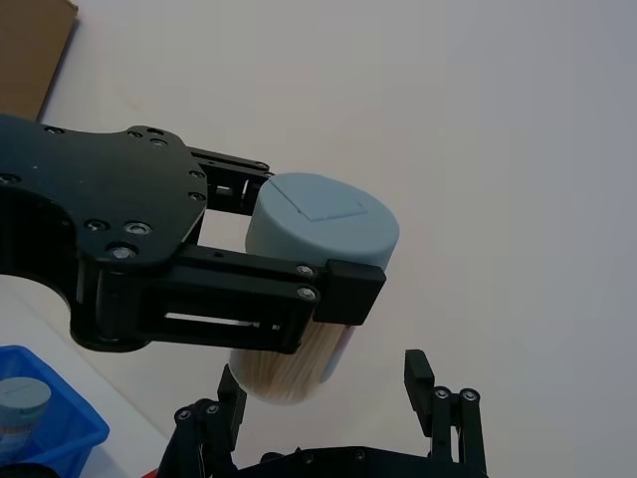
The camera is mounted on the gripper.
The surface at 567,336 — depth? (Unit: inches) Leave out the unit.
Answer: 13.9
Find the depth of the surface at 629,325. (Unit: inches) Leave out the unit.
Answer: 13.1
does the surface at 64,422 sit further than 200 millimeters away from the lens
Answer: Yes.
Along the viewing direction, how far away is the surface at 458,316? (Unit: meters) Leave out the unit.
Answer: 0.392
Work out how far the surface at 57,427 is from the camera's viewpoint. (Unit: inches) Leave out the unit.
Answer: 16.3
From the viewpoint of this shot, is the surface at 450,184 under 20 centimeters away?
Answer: No.
